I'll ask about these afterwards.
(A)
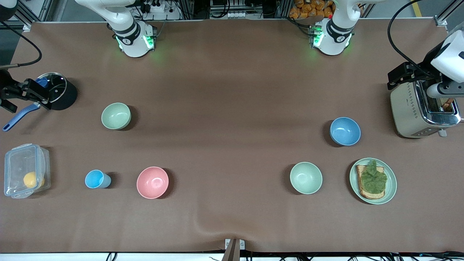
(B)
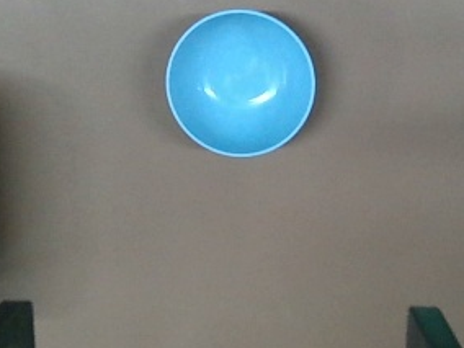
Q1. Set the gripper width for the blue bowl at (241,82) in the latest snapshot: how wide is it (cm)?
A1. 14

